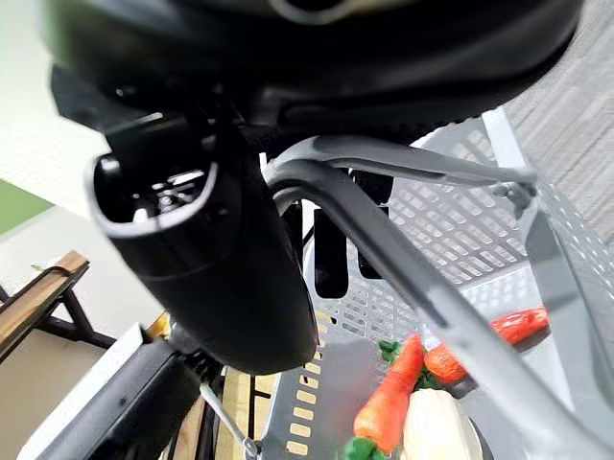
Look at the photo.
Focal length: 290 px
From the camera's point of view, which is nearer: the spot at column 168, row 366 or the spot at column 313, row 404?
spot at column 168, row 366
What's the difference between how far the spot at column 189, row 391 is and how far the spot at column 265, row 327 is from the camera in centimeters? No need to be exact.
9
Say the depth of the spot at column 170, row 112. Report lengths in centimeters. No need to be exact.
6
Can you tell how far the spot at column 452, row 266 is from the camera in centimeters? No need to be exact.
37
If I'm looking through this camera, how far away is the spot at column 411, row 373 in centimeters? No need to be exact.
32
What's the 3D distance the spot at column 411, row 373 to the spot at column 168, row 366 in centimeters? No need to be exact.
26
